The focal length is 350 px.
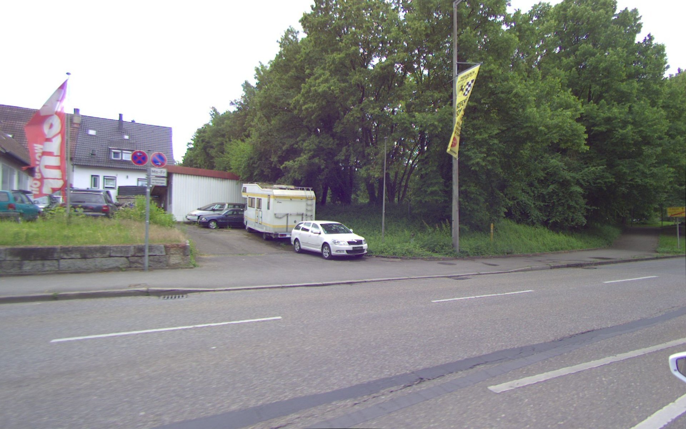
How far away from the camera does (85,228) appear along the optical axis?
10.0 meters

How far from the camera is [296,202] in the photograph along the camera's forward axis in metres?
18.6

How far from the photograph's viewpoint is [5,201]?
12.6 metres

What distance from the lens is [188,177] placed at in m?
27.4

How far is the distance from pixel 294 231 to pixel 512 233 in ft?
41.5

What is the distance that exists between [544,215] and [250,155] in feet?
78.1

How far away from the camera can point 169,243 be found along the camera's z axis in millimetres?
10514

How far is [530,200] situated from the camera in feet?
79.4

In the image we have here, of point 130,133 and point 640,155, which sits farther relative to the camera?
point 130,133

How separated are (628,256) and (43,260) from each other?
893 inches

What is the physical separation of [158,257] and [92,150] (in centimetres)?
4088

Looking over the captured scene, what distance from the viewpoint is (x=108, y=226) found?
37.0ft

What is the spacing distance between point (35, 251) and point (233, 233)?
11.5m

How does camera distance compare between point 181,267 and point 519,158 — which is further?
point 519,158

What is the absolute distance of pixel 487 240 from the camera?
17.3m

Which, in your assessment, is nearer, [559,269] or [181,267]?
[181,267]

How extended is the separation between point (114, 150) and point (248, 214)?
28236mm

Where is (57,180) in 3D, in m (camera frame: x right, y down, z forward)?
(-9.50, -1.16, 11.59)

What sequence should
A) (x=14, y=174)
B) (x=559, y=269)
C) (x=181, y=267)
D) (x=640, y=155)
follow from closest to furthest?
(x=181, y=267) → (x=559, y=269) → (x=640, y=155) → (x=14, y=174)

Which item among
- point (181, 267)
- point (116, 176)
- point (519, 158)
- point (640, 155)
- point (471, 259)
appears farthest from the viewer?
point (116, 176)

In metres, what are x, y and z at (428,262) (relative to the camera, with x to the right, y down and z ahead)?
(3.02, 1.59, 12.83)

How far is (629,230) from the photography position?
34.6 m

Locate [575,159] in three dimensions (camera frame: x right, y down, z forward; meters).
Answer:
(15.97, -3.85, 24.41)
